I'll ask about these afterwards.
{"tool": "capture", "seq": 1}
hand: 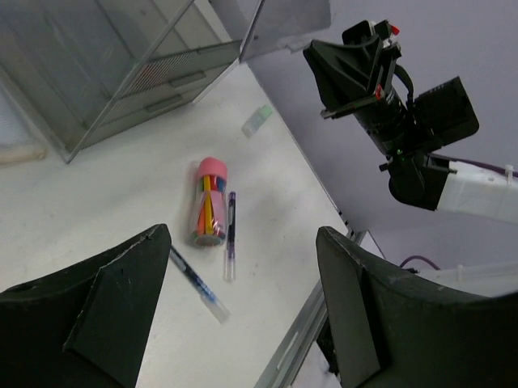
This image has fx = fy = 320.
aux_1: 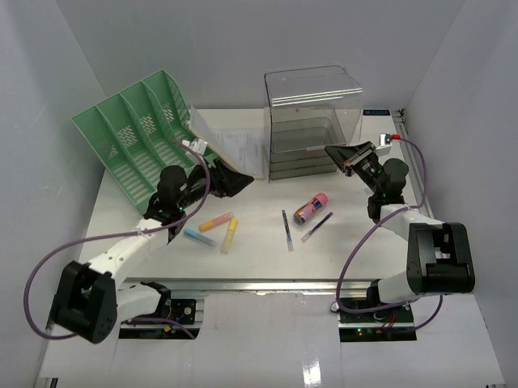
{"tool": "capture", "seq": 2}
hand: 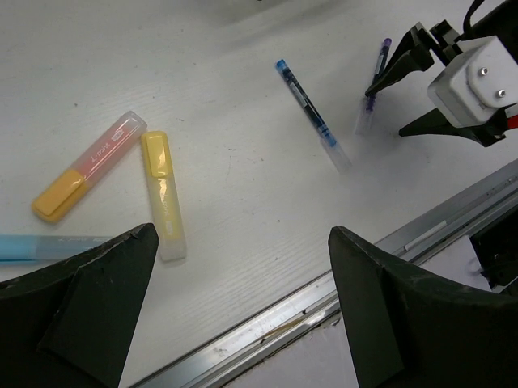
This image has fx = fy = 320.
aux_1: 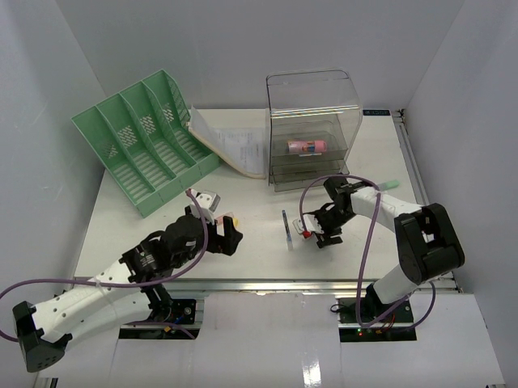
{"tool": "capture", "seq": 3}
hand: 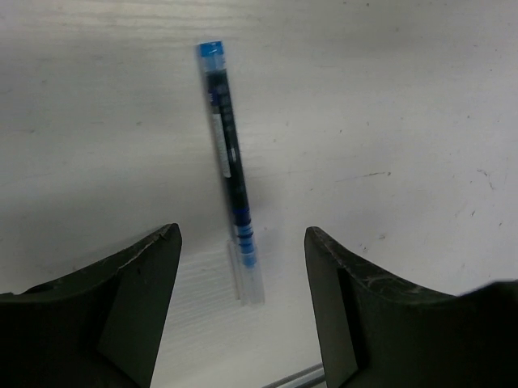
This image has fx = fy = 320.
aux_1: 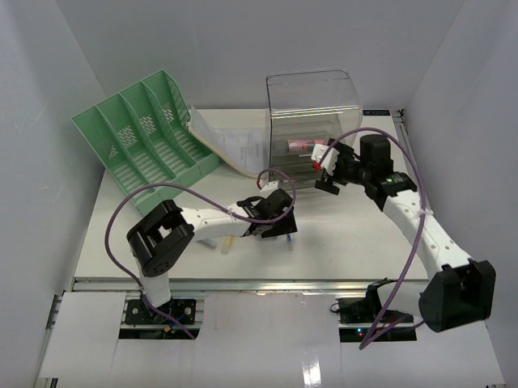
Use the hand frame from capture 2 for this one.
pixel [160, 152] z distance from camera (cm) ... 28.6
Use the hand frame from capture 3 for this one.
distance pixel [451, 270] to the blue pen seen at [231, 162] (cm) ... 24.4
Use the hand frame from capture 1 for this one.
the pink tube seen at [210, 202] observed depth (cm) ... 41.1
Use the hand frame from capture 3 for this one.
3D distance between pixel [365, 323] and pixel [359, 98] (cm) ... 13.6
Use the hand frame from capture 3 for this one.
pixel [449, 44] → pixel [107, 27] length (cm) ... 18.3
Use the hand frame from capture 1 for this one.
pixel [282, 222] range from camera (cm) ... 57.4
